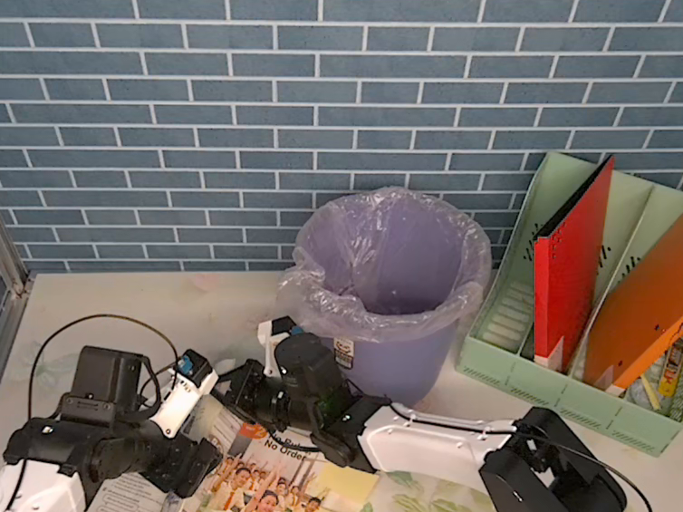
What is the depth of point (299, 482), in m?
0.96
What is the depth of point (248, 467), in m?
0.97
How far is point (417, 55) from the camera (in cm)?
94.7
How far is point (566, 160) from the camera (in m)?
1.03
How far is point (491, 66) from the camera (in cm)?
95.9
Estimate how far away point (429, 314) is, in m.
0.81
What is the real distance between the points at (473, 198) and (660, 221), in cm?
29.0
